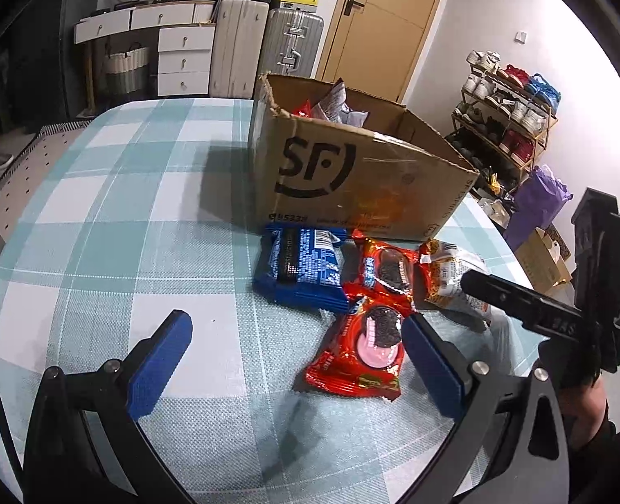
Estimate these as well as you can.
Query: Which of the surface at (223,273) and the surface at (374,374) is the camera farther from?
Result: surface at (223,273)
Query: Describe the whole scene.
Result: A gripper with two dark jaws reaches over a table covered with a checked cloth, where several packaged snacks lie in front of an open carton. Behind the table are suitcases, white drawers, a door and a rack of shoes.
Query: Checking: how far is the brown cardboard box at pixel (357,176) from my camera right now in mm? Digits only.
Result: 180
Query: So is the surface at (206,233) further from the camera than 90 millimetres, would you say? (yes/no)
Result: Yes.
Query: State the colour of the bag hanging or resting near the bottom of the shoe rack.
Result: Purple
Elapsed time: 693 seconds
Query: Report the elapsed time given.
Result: 693 seconds
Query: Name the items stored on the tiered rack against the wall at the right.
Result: Pairs of shoes
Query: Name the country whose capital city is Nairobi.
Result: Nairobi is the capital city of Kenya.
